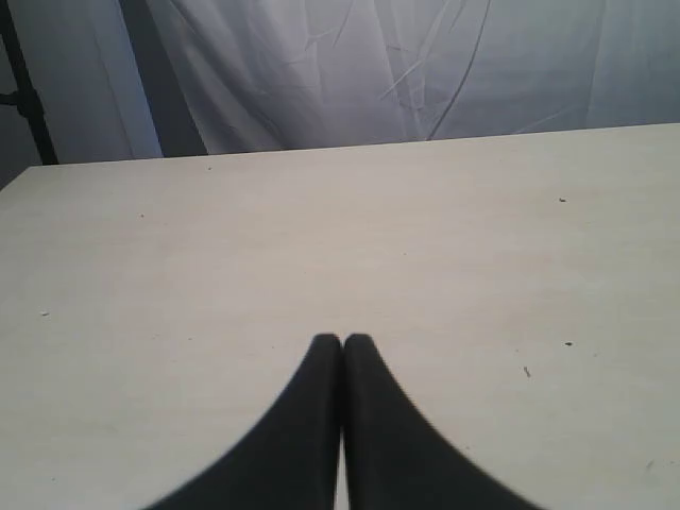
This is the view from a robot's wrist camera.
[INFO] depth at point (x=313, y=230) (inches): 20.2
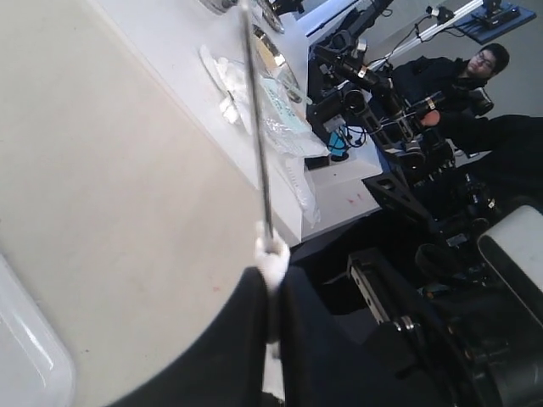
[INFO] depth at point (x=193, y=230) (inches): 20.1
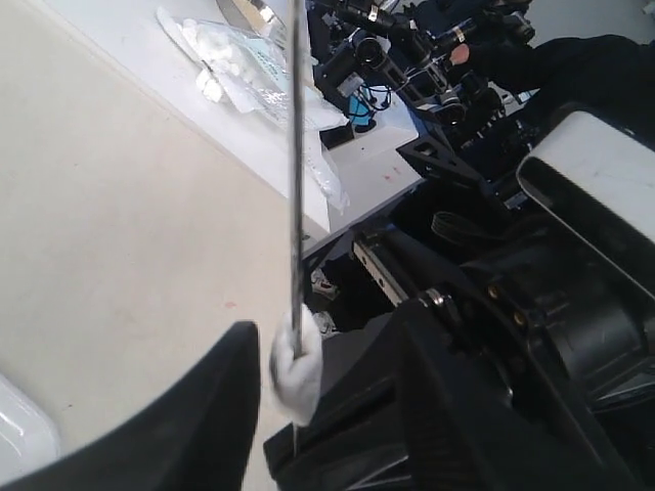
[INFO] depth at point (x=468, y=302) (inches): 6.8
